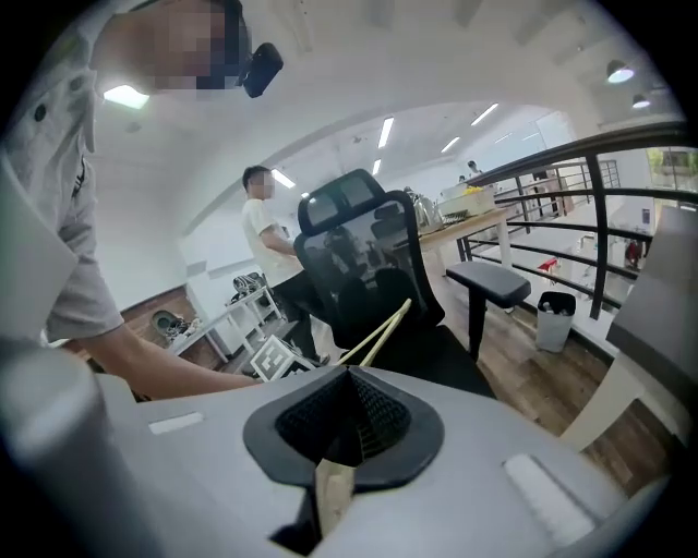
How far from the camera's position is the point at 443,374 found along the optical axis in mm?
410

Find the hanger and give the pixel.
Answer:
[394,320]

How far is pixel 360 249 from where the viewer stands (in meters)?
0.643

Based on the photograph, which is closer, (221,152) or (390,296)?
(390,296)

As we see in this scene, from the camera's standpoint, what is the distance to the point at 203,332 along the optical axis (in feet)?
4.747

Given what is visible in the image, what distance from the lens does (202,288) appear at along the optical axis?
2127 mm

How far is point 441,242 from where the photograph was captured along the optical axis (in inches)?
32.22

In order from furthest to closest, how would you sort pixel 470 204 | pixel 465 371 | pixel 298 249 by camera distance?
pixel 470 204, pixel 298 249, pixel 465 371

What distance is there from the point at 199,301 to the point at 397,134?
643.1 centimetres

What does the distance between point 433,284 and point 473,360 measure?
1.653 m

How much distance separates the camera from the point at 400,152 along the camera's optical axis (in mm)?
4547

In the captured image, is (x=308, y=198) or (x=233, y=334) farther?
(x=233, y=334)

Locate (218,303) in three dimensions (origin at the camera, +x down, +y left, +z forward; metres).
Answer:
(0.342, 2.215, 2.356)

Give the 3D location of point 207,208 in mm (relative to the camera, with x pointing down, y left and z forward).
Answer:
(-1022, 1936, 1727)

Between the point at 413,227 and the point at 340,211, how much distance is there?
29.2cm

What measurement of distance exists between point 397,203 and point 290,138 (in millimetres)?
1763

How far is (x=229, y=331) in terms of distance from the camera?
235.1 centimetres

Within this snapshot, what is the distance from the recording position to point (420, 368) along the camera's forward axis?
46.9 cm
